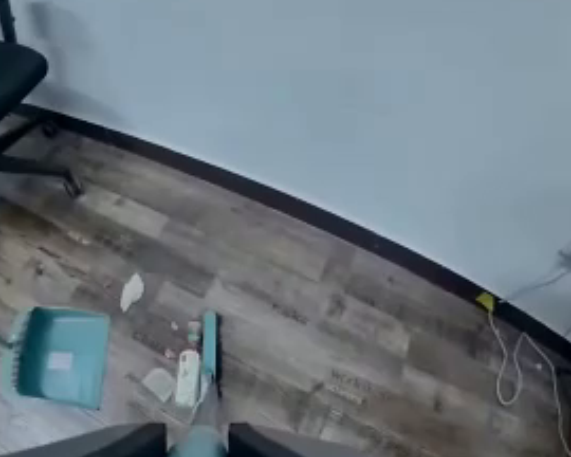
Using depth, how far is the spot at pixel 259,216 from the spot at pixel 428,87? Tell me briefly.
~59.2 cm
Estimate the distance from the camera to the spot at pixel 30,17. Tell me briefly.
Approximately 73.1 cm.
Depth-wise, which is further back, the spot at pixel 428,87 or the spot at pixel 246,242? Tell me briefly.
the spot at pixel 246,242
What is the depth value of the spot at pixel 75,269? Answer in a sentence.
The spot at pixel 75,269 sits about 76.6 cm away.
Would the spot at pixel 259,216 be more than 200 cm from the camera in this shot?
no
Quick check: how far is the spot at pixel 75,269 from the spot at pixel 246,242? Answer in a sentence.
They're about 51.5 cm apart.
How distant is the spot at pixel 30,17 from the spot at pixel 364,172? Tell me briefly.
Roughly 113.6 cm in a straight line.
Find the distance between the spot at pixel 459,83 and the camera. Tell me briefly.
Looks like 61.2 cm.
